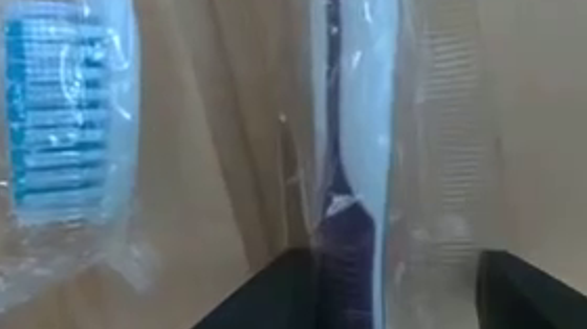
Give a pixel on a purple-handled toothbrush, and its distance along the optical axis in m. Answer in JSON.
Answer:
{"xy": [344, 82], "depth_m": 0.108}

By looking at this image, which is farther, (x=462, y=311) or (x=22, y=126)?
(x=462, y=311)

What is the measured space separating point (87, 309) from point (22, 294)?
11mm

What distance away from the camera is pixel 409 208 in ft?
0.381

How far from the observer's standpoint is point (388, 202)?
0.115 metres

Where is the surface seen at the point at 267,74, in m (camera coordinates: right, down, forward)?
(-0.004, -0.014, 0.109)

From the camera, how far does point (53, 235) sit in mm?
116

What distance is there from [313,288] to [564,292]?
1.43 inches

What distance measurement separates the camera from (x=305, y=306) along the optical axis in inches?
3.60

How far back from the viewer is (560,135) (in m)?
0.113

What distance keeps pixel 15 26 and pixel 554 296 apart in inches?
3.27

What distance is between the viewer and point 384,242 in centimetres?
11.6

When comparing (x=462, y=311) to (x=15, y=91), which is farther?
(x=462, y=311)

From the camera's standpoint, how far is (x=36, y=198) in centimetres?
10.4

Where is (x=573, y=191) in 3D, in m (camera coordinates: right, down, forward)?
(0.049, 0.005, 0.116)

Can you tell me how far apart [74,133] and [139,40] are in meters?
0.017

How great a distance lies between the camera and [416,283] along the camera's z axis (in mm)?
120
